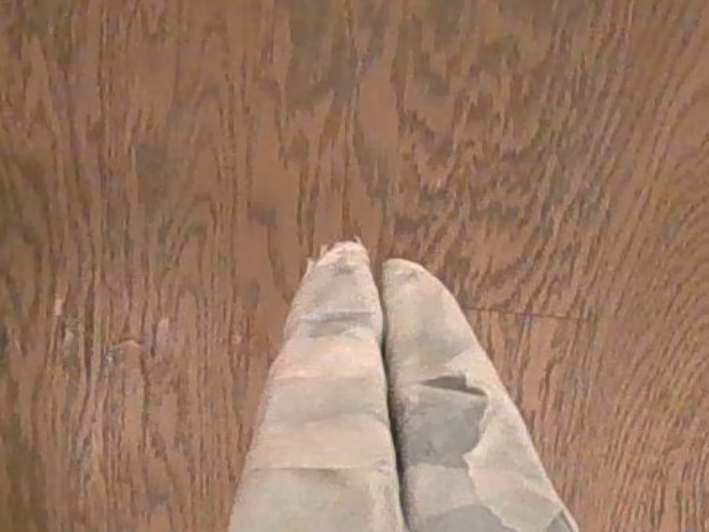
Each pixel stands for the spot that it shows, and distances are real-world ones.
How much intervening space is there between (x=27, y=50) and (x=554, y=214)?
0.323 metres

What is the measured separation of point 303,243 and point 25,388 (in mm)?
185

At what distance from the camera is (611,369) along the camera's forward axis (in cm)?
57.6

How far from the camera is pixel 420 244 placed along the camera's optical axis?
1.843 ft

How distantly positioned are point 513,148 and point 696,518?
252 millimetres

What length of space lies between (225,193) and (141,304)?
8.2cm

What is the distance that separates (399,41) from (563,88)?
100 mm

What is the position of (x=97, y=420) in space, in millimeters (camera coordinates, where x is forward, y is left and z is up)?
(546, 154, -92)

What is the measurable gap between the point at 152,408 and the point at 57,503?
0.266 ft

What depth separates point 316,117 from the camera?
0.559 m

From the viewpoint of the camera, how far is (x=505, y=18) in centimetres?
56.9

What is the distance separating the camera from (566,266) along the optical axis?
1.877 feet

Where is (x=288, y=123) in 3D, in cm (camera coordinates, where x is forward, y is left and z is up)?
(55.8, 4.0, 8.2)

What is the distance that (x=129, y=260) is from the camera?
0.548 metres

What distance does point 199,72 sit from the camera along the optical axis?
0.553m

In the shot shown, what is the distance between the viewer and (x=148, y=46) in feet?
1.807

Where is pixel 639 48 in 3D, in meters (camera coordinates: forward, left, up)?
(0.576, -0.165, 0.126)

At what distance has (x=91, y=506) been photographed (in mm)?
545
